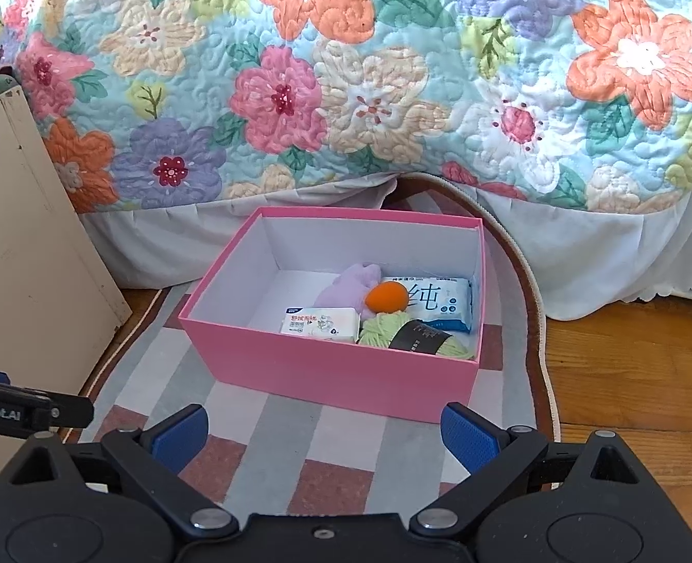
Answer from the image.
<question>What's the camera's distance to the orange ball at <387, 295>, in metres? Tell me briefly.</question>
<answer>The distance between the lens and the orange ball at <387, 295> is 0.417 metres.</answer>
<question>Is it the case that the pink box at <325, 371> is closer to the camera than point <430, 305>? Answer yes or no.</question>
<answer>Yes.</answer>
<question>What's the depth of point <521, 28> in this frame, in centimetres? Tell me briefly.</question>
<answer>The estimated depth of point <521, 28> from the camera is 28.4 centimetres.</answer>
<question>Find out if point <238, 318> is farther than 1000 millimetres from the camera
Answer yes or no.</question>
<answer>No.</answer>
